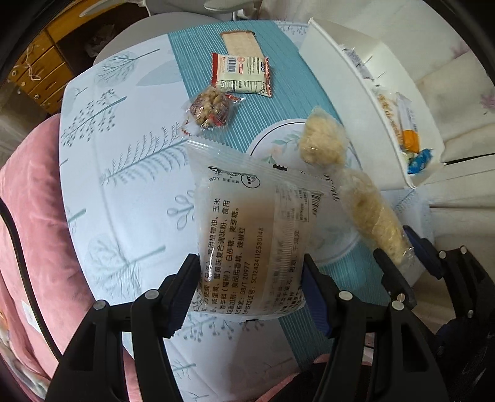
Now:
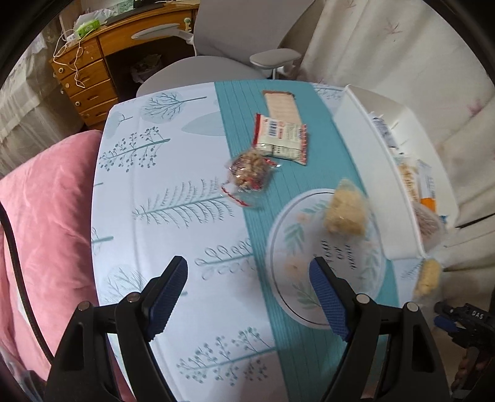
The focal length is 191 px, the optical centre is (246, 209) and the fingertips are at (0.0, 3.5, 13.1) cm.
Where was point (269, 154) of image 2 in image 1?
[230, 90]
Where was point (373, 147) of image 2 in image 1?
[346, 77]
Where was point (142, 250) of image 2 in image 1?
[114, 213]
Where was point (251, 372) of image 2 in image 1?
[246, 321]
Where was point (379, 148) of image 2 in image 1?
[354, 79]
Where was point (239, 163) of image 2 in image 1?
[197, 103]
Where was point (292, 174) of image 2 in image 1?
[257, 107]
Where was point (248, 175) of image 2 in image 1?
[209, 113]
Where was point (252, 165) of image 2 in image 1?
[212, 102]
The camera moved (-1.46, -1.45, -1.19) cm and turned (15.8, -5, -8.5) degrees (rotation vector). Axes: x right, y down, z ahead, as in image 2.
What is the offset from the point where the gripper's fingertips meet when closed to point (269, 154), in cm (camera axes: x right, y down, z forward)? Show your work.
In image 1: (230, 90)
Lens distortion: too large to triangulate
Depth by eye ≈ 26.7 cm
Right of the camera ≈ 3.3 cm
Down from the camera ≈ -8.0 cm
Offset = (right, down, depth) - fingertips = (3.3, -8.0, 26.7) - (0.0, 3.5, 13.1) = (3.3, -11.5, 13.6) cm
If I closed now, would that point be between the fingertips? no
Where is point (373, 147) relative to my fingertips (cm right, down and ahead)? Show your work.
In image 1: (346, 77)
Lens distortion: too large to triangulate
Depth by eye ≈ 23.4 cm
Right of the camera ≈ 19.4 cm
Down from the camera ≈ -9.6 cm
Offset = (right, down, depth) - fingertips = (19.4, -9.6, 23.4) - (0.0, 3.5, 13.1) = (19.4, -13.1, 10.3) cm
If I closed now, would that point be between the fingertips? no
